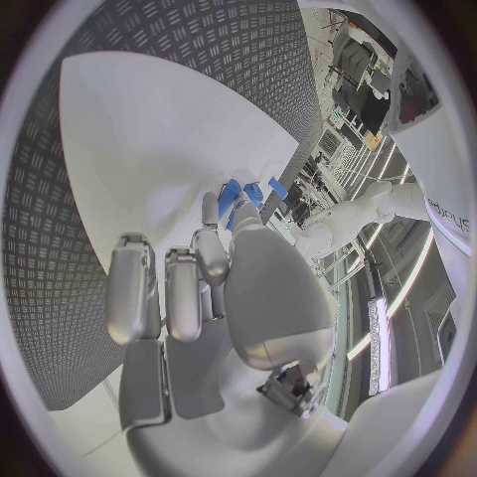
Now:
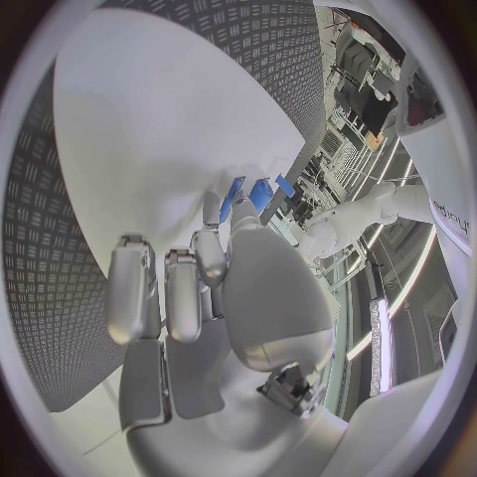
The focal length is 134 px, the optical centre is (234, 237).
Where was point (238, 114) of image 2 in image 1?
[225, 127]
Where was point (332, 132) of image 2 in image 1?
[331, 132]
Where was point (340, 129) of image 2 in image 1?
[339, 129]
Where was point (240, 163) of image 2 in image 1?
[231, 169]
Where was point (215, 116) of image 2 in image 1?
[204, 132]
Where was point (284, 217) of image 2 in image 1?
[283, 217]
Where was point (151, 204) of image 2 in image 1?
[152, 207]
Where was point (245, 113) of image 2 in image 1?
[233, 125]
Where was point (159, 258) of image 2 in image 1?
[159, 257]
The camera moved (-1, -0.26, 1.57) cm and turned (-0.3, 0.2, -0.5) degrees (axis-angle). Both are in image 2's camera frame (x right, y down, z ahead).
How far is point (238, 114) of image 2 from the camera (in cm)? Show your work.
In image 1: (225, 127)
Lens distortion: too large to triangulate
Depth ≈ 8.5 cm
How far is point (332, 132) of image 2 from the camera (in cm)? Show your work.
In image 1: (331, 132)
Lens distortion: too large to triangulate
Depth ≈ 175.6 cm
